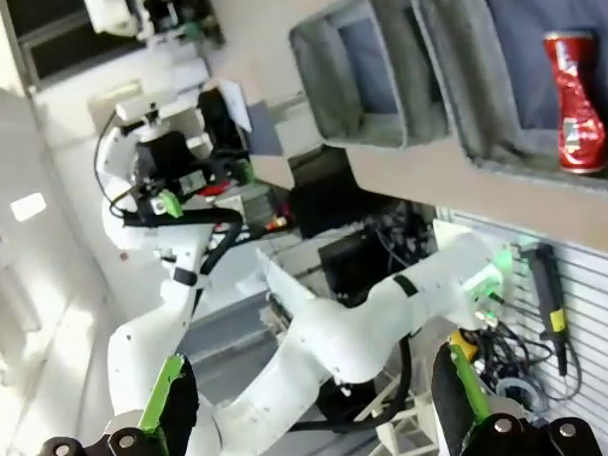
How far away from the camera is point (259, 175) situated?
88.89 inches

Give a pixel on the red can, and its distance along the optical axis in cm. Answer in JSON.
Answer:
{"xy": [577, 103], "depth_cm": 32.6}

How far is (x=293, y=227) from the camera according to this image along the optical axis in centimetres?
192.3

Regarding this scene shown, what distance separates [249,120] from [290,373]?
1.514 m

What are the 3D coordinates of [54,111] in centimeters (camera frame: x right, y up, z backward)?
(-336.4, 162.2, -523.2)

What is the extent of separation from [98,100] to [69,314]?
3148 mm

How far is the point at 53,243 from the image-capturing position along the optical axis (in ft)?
13.904

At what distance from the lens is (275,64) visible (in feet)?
11.566

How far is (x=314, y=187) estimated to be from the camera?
182.6 cm

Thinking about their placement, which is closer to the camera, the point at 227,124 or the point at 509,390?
the point at 509,390

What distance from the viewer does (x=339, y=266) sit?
2986mm

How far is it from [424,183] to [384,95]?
0.516 feet

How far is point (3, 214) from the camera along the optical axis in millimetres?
3126

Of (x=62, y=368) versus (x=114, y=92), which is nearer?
(x=62, y=368)

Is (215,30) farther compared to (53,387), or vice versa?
(215,30)

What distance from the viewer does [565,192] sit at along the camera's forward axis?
435mm

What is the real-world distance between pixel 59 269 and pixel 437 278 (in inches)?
168.18

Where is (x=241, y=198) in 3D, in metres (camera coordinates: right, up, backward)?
(-0.314, 0.151, -2.232)
